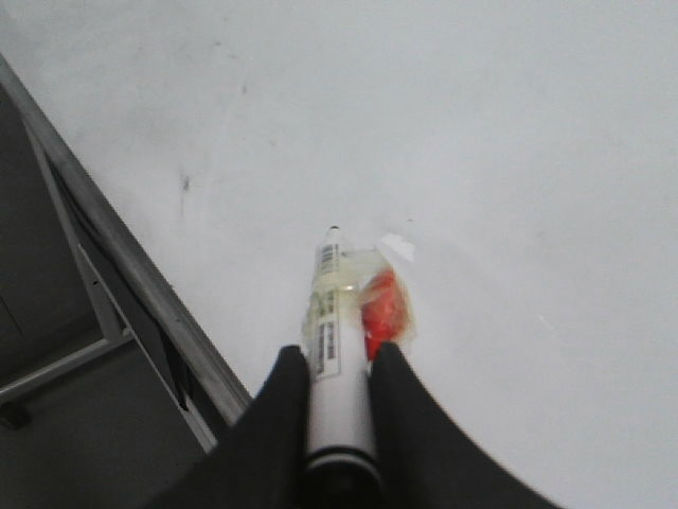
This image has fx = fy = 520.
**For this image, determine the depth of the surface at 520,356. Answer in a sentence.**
It's 215 mm away.

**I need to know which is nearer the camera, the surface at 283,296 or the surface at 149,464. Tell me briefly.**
Closer: the surface at 283,296

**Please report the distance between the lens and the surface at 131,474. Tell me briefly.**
Depth: 1146 mm.

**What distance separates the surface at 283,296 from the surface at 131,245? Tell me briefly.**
Looks like 148 mm.

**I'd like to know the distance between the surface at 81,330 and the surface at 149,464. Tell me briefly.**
Looks like 360 mm.

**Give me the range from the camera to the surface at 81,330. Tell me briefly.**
Around 1257 mm.

